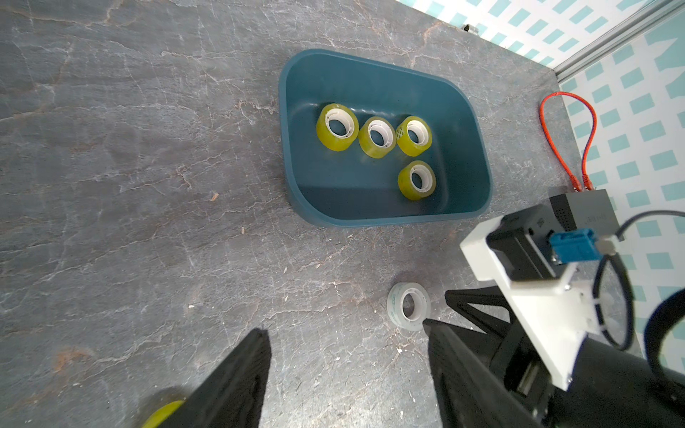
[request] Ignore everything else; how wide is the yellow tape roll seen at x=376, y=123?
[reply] around 0.050 metres
